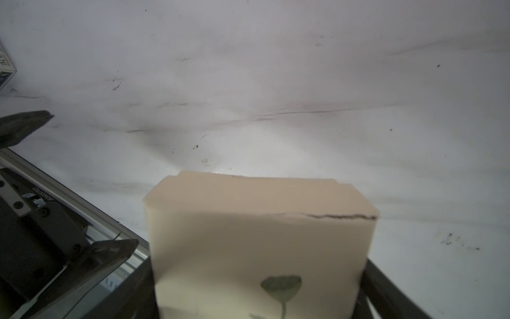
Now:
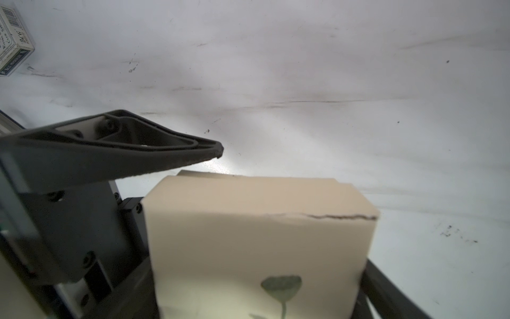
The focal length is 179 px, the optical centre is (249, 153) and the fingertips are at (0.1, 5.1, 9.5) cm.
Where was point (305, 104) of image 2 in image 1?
[294, 115]
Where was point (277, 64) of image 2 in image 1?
[263, 76]
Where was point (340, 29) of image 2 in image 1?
[326, 37]
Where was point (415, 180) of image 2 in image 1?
[411, 188]
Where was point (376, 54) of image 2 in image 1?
[365, 61]
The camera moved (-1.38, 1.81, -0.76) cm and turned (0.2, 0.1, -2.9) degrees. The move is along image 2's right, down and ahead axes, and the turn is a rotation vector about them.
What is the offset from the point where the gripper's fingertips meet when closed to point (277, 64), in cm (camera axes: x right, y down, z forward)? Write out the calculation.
Same point in image 1: (263, 76)
Lens distortion: small, but non-square pixels can throw off triangulation
Depth ≈ 22.1 cm
Right of the camera ≈ 3.5 cm
Down from the camera ≈ -10.3 cm
From the fingertips = (right, down, depth) - fingertips = (3.5, -10.3, 22.1) - (0.1, 5.1, 9.5) = (3.4, -15.4, 12.6) cm
Would closing now pinch that exact spot? no
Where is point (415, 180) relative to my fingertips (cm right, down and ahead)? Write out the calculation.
Same point in image 1: (411, 188)
Lens distortion: small
With the camera's turn undone = (411, 188) rotated by (-0.2, -0.1, 2.9) degrees = (409, 197)
Disparity in y = 197 - 180 = 17 px
Pixels from centre = 197 - 153 = 44 px
Depth = (focal length * move down - pixels from centre * move ahead) / disparity = (179 * 1.81 - 44 * (-0.76)) / 17 = (323.99 - (-33.44)) / 17 = 357.43 / 17 = 21.0 cm
Right of the camera ≈ 19.6 cm
Down from the camera ≈ 3.0 cm
From the fingertips = (right, down, depth) - fingertips = (19.6, 3.0, 21.0) - (0.1, 5.1, 9.5) = (19.5, -2.1, 11.5) cm
Would closing now pinch that exact spot? no
